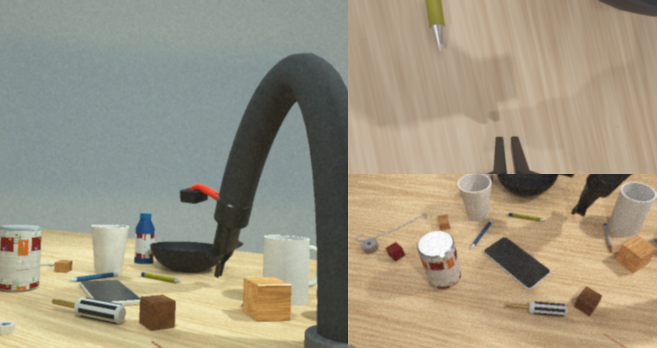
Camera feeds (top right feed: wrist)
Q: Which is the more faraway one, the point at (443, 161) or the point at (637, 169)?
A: the point at (637, 169)
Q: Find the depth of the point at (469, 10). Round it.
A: Around 7 inches.
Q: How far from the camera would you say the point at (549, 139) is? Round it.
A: Depth: 7 inches.
